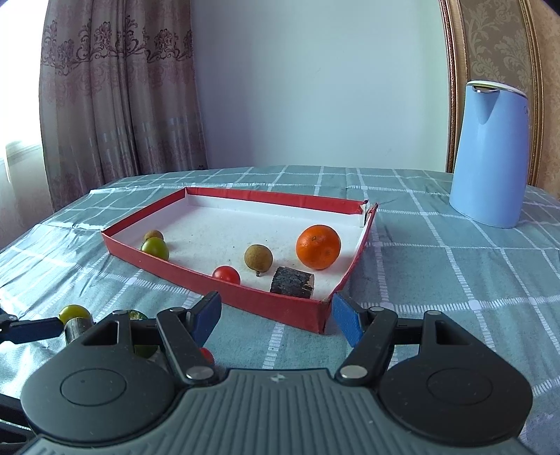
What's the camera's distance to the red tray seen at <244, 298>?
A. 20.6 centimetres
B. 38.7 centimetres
A
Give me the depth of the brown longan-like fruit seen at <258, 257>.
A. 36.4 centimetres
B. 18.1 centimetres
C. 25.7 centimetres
C
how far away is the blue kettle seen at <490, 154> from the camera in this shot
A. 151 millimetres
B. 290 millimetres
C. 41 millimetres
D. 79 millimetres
B
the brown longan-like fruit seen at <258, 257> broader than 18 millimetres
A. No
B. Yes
B
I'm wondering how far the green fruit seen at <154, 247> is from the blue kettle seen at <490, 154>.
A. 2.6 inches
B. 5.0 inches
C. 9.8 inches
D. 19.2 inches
D
